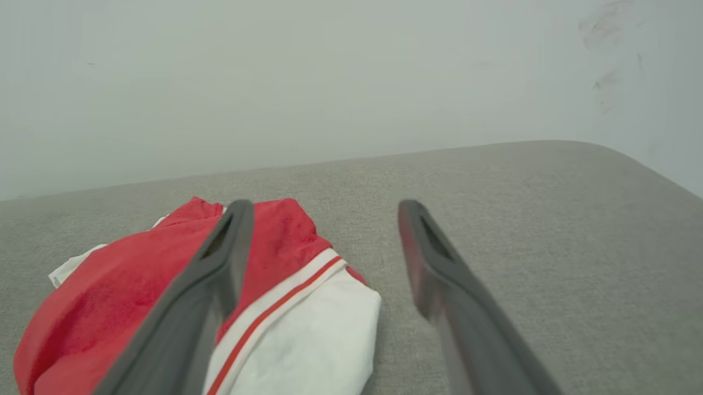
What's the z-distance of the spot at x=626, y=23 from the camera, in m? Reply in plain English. Measured from the camera, the spot at x=626, y=23 is 0.592 m away.
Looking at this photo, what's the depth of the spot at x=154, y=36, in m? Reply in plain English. From the lens, the spot at x=154, y=36 is about 0.562 m away.
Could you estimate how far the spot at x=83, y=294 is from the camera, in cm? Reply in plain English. The spot at x=83, y=294 has a depth from the camera of 19.1 cm.
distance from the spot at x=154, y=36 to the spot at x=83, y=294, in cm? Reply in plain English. The spot at x=154, y=36 and the spot at x=83, y=294 sit about 51.8 cm from each other.
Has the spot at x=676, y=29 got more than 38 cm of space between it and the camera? Yep.
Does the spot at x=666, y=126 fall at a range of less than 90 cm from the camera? Yep.
